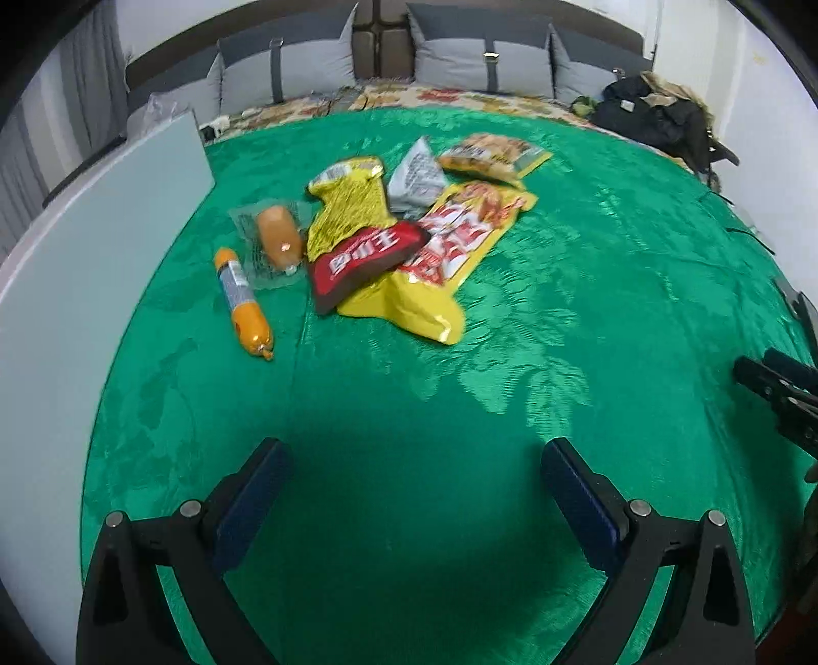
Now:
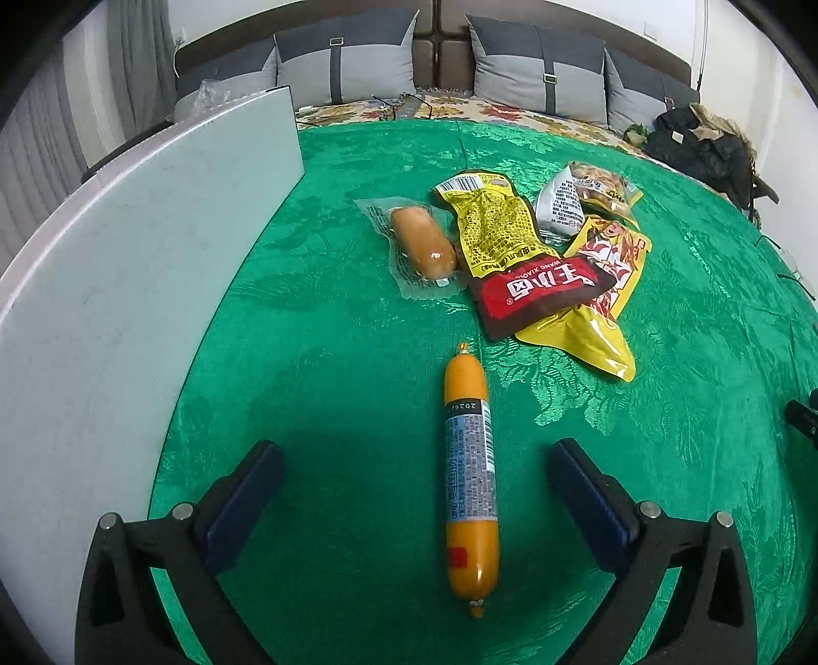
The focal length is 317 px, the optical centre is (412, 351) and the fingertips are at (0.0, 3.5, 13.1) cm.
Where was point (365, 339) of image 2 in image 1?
[219, 330]
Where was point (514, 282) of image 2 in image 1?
[335, 259]
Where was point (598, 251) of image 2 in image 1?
[445, 216]
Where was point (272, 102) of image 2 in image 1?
[177, 130]
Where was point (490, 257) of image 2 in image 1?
[325, 240]
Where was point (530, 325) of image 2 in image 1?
[348, 297]
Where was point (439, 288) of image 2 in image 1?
[287, 276]
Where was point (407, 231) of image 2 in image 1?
[261, 230]
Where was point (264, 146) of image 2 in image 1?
[168, 172]
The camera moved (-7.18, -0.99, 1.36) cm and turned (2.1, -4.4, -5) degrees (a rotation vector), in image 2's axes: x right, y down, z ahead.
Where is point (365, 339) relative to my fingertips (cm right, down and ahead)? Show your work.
Match in image 1: (219, 330)
Lens distortion: too large to triangulate
Depth ≈ 14.7 cm
Right of the camera = (x − centre x) × depth / focal length = (365 − 412) × 14.7 / 317 = -2.2 cm
Down from the camera = (y − centre y) × depth / focal length = (339 − 351) × 14.7 / 317 = -0.6 cm
Offset = (right, down, depth) − fingertips = (-2.2, -0.6, 14.7) − (0.0, 3.5, 13.1) = (-2.2, -4.1, 1.6) cm
Would closing now pinch that exact spot? no
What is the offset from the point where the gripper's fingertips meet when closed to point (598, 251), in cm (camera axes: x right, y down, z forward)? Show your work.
Match in image 1: (445, 216)
Lens distortion: too large to triangulate
Depth ≈ 15.8 cm
Right of the camera ≈ 11.1 cm
Down from the camera ≈ -6.0 cm
Offset = (right, down, depth) − fingertips = (11.1, -6.0, 15.8) − (0.0, 3.5, 13.1) = (11.1, -9.5, 2.7) cm
Would closing now pinch that exact spot? no
